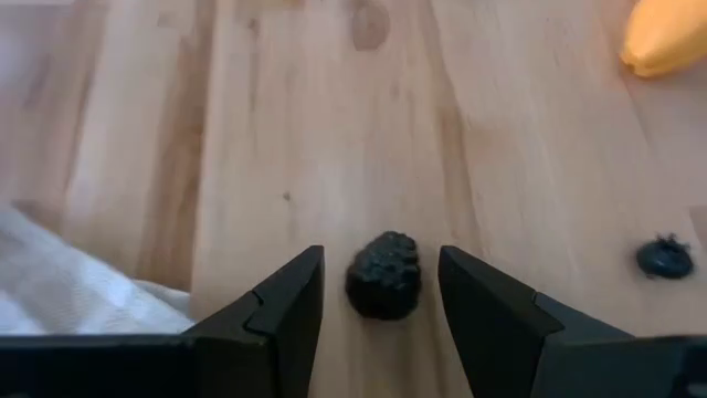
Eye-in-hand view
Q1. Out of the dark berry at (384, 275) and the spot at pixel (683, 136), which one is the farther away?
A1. The spot at pixel (683, 136) is deeper.

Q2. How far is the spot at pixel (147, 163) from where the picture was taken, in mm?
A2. It's 129 mm away.

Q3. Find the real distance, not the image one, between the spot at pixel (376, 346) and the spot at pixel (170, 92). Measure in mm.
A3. ~122 mm

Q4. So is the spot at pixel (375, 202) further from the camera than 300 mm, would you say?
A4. Nope

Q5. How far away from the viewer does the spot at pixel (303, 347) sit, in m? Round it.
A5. I'd estimate 0.08 m.

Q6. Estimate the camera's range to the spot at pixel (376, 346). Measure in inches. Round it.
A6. Roughly 4 in from the viewpoint.

